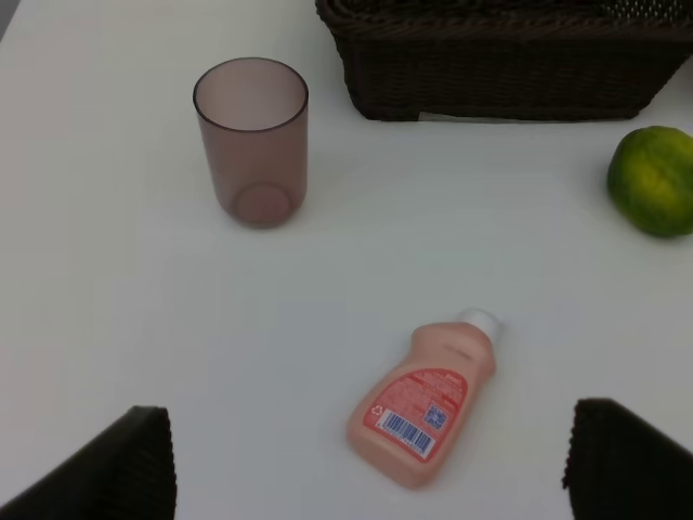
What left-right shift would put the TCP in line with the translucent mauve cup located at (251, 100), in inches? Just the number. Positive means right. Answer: -2.7
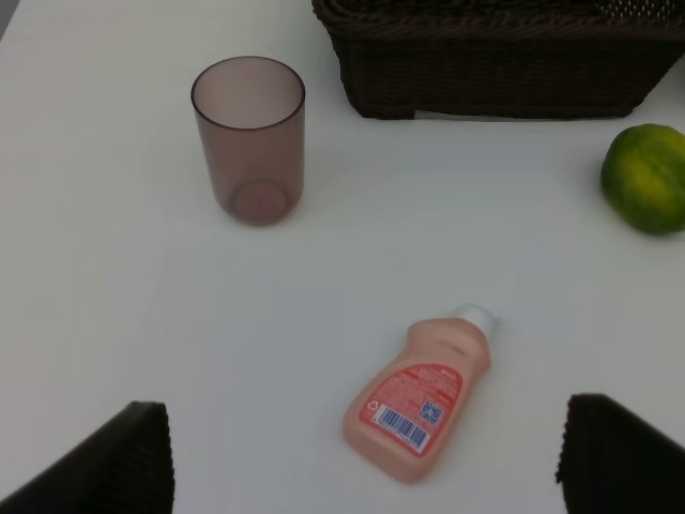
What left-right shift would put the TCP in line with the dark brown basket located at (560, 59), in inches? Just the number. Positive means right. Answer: 6.0
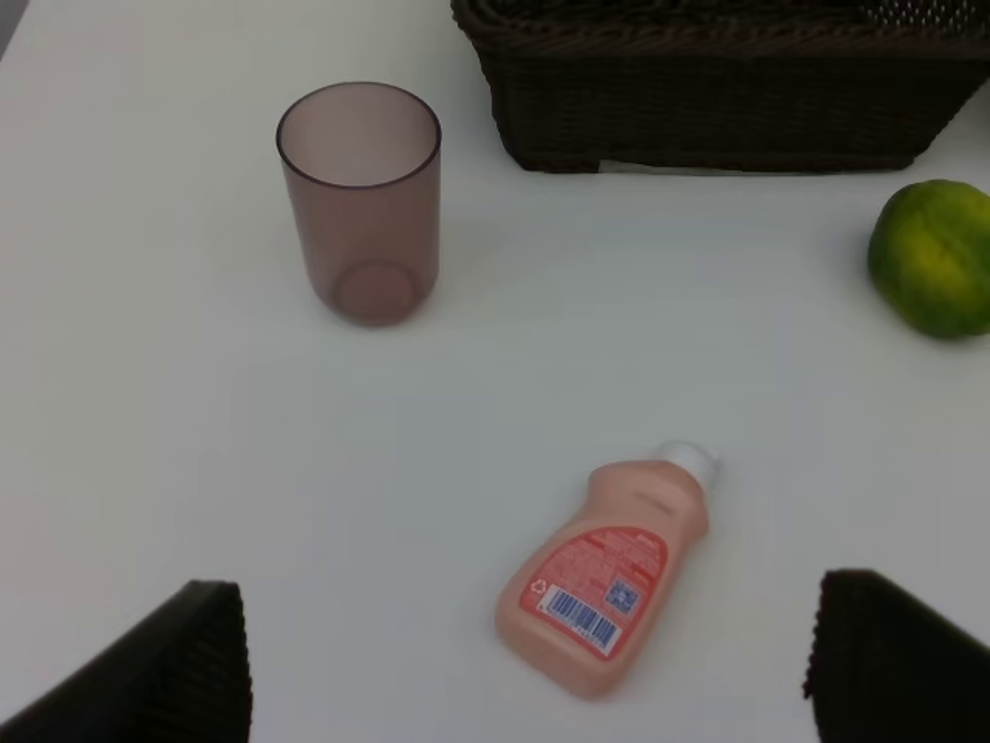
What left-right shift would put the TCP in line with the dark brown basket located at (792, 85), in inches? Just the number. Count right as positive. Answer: 5.7
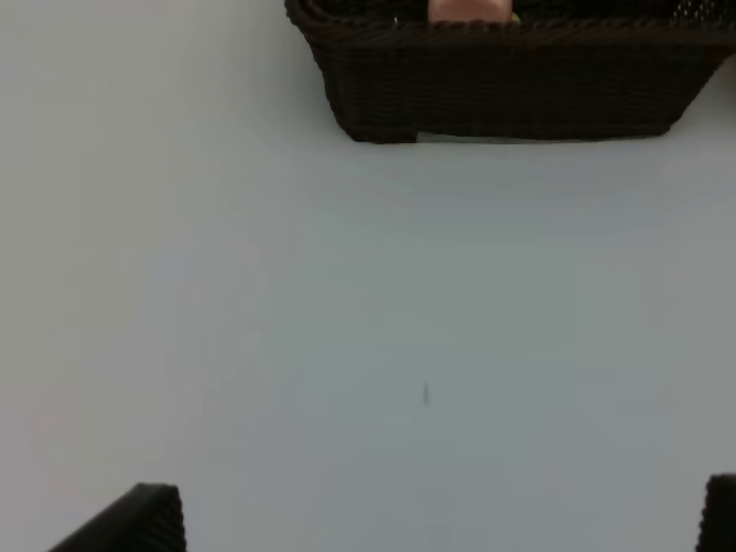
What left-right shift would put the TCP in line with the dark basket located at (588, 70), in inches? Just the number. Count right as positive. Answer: 4.1
